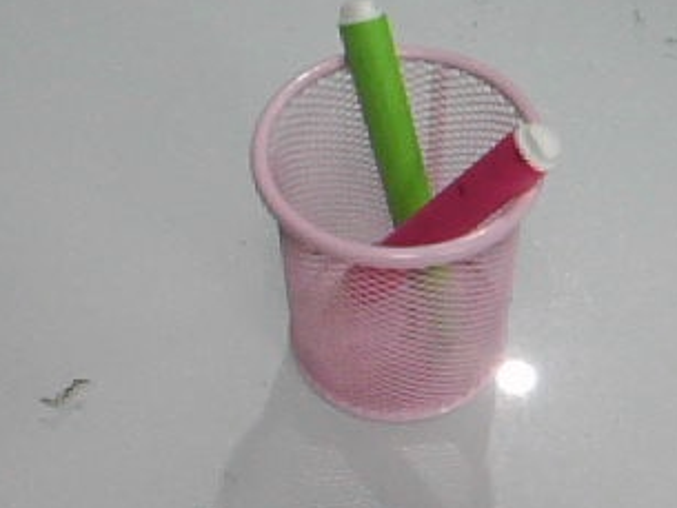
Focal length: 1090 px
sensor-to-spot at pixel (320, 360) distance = 0.379 metres
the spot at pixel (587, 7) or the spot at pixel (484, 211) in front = the spot at pixel (484, 211)
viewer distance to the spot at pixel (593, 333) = 0.408 metres
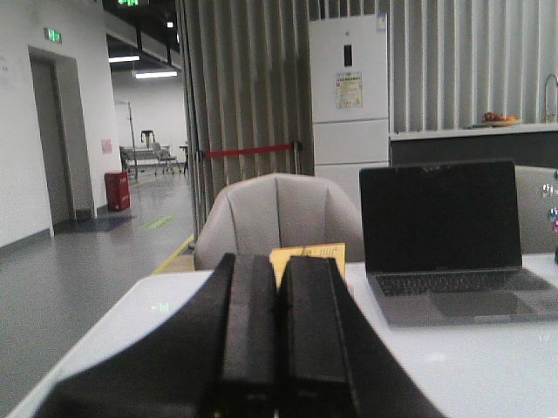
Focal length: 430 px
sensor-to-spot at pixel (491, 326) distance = 0.621 metres
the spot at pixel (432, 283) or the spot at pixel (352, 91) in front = the spot at pixel (432, 283)
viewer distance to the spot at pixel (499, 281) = 0.762 metres
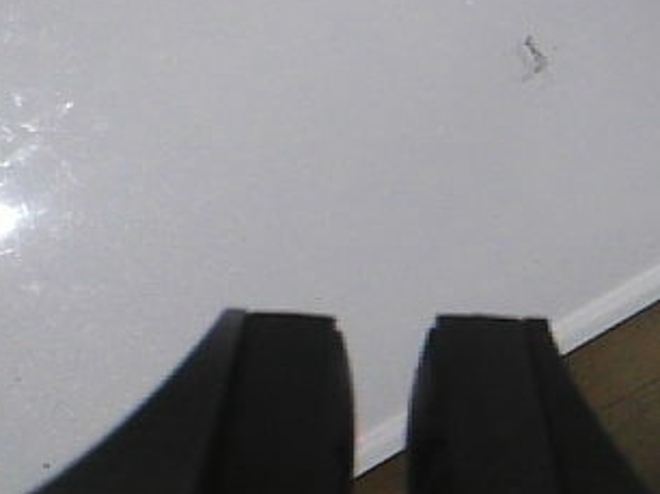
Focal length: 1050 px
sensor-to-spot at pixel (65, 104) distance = 0.394 metres
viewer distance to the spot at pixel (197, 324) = 0.356 metres
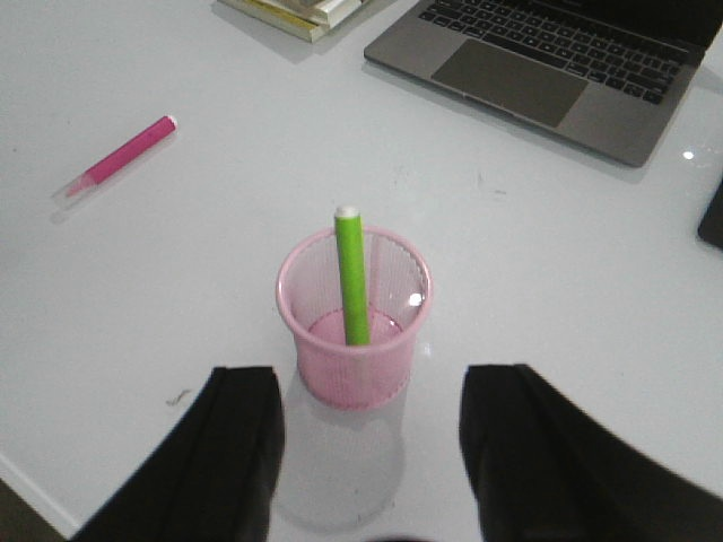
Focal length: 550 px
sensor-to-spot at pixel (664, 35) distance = 0.606 metres
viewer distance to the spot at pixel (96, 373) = 0.394 metres
